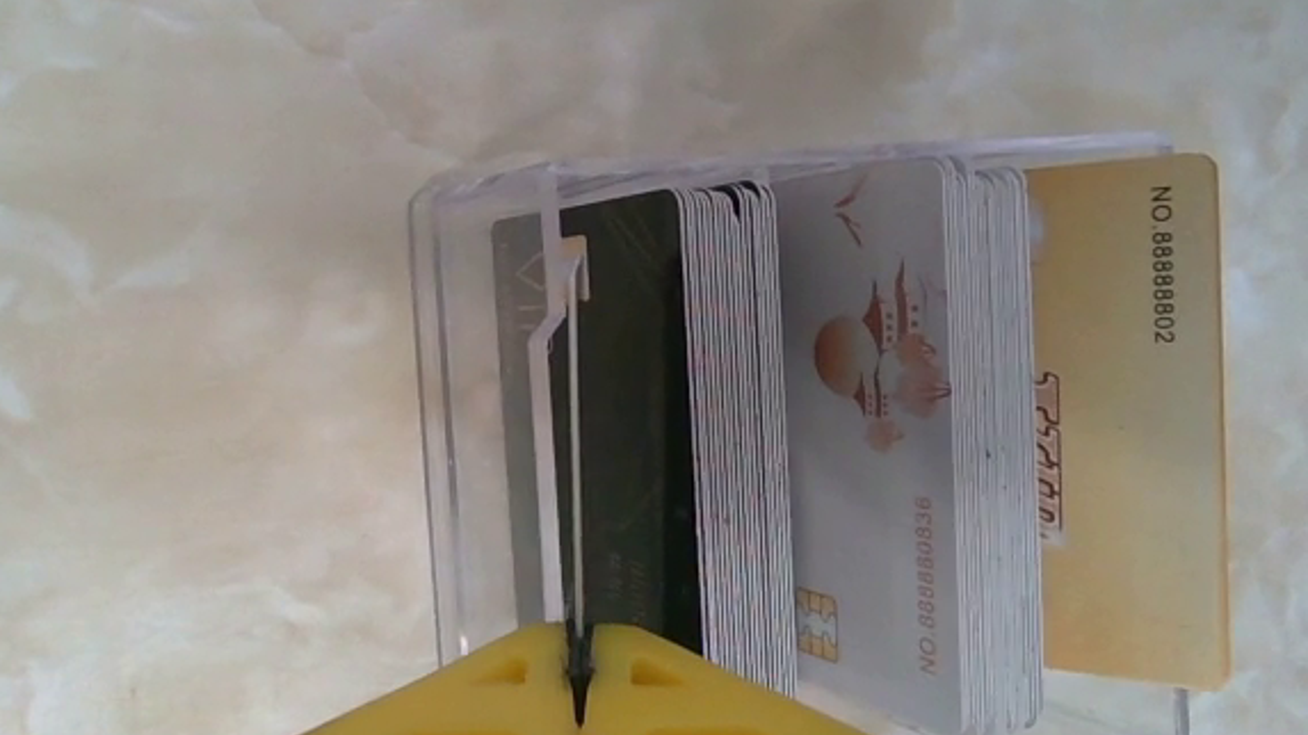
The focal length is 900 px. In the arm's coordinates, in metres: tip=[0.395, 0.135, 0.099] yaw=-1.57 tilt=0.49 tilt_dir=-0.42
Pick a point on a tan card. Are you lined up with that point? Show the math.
Tan card: pixel (1128, 245)
Spot straight below the gripper: (485, 509)
Gap right in the picture ≈ 0.098 m
Gap up in the picture ≈ 0.049 m
Picture right, in the arm's axes = (cos(yaw), sin(yaw)) = (cos(-1.57), sin(-1.57)) = (0.001, -1.000)
Picture up, in the arm's axes = (-sin(yaw), cos(yaw)) = (1.000, 0.001)
Move = gap right * picture right + gap up * picture up = 0.098 * (0.001, -1.000) + 0.049 * (1.000, 0.001) = (0.049, -0.098) m
Target = tip + move = (0.395, 0.135) + (0.049, -0.098) = (0.444, 0.037) m
Length of the move = sqrt(0.049^2 + (-0.098)^2) = 0.110 m
Lined up (within 0.02 m)? 0.110 >= 0.02, so no
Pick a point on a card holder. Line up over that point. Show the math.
Card holder: pixel (503, 457)
Spot straight below the gripper: (485, 509)
Gap right in the picture ≈ 0.004 m
Gap up in the picture ≈ 0.010 m
Picture right, in the arm's axes = (cos(yaw), sin(yaw)) = (cos(-1.57), sin(-1.57)) = (0.001, -1.000)
Picture up, in the arm's axes = (-sin(yaw), cos(yaw)) = (1.000, 0.001)
Move = gap right * picture right + gap up * picture up = 0.004 * (0.001, -1.000) + 0.010 * (1.000, 0.001) = (0.010, -0.004) m
Target = tip + move = (0.395, 0.135) + (0.010, -0.004) = (0.405, 0.131) m
Length of the move = sqrt(0.010^2 + (-0.004)^2) = 0.011 m
Lined up before the move (within 0.02 m)? 0.011 < 0.02, so yes
